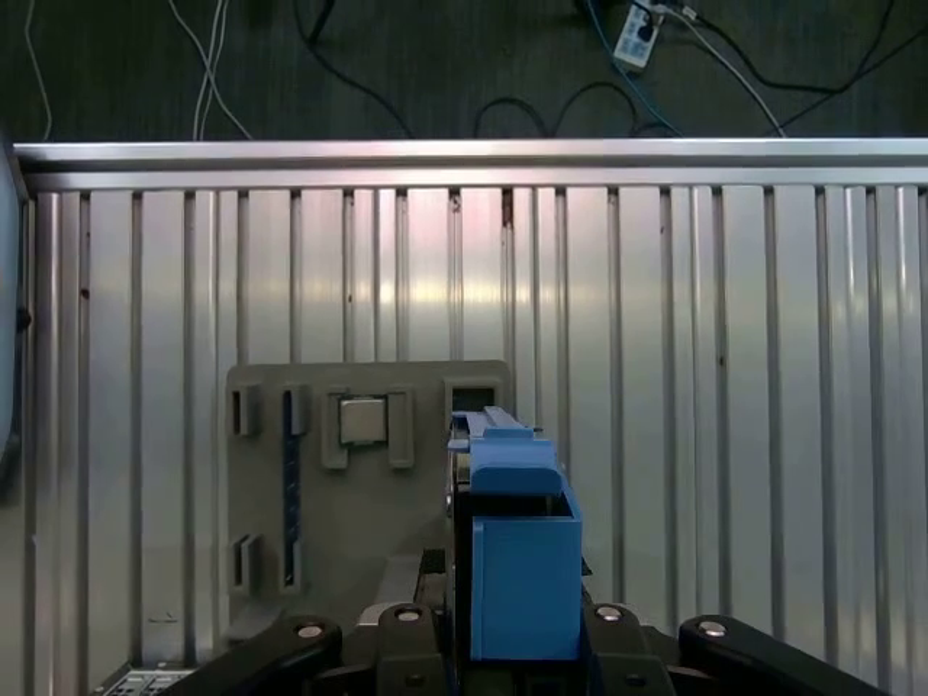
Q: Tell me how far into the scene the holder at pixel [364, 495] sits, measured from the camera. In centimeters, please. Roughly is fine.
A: 42 cm
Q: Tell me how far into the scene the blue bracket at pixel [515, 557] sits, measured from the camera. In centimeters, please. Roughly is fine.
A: 11 cm
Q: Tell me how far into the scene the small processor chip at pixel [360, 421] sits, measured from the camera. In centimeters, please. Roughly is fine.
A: 41 cm
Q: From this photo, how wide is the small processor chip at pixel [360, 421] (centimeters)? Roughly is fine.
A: 3 cm
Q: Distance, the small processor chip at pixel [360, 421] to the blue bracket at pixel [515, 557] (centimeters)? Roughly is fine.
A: 31 cm
